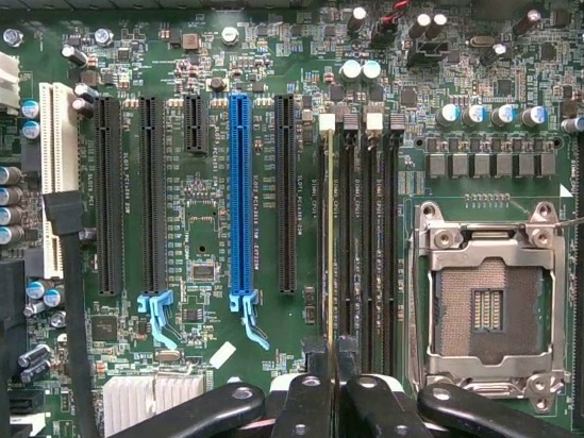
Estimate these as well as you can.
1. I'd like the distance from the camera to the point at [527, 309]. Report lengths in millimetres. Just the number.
196
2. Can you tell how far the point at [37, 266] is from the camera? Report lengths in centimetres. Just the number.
19.7
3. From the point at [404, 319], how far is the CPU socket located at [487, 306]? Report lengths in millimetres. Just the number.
40
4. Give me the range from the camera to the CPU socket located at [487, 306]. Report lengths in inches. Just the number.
7.7
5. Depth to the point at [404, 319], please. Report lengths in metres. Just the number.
0.198
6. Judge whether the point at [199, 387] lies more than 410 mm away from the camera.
Nope.
